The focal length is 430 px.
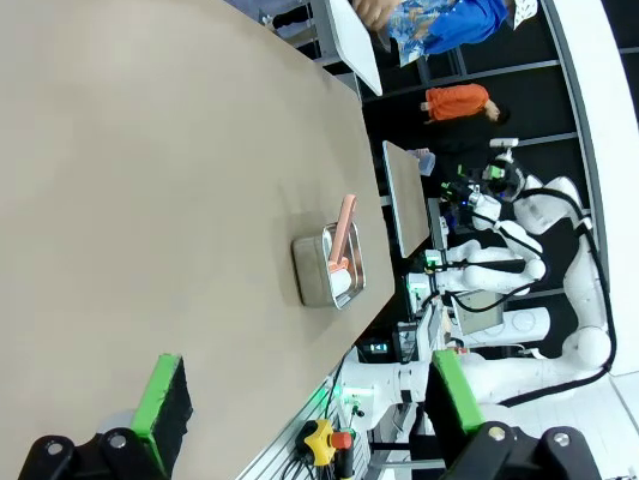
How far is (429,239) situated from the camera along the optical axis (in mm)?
3267

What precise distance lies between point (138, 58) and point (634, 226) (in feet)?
12.246

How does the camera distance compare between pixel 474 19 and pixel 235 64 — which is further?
pixel 474 19

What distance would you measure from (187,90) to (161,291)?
22.6 cm

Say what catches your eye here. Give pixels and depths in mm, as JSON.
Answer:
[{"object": "table", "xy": [77, 187], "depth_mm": 296}, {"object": "pan", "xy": [330, 264], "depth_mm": 647}]

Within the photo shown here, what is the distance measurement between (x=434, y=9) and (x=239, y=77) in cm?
161.3

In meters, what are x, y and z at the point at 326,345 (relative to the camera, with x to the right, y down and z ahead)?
(0.013, 0.174, 0.708)

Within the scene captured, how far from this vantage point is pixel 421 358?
6.966ft

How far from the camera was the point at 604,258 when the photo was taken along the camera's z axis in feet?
9.927

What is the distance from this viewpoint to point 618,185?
2.941 m

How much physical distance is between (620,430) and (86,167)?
133.46 inches

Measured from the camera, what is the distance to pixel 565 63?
10.164 ft

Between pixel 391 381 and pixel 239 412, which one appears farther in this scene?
pixel 391 381

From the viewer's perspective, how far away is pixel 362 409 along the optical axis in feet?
3.577

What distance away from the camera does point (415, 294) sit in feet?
7.163

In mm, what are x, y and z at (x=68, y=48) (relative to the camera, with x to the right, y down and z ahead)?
(-205, -159, 294)

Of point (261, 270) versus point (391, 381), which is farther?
point (391, 381)

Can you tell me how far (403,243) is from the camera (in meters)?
2.119
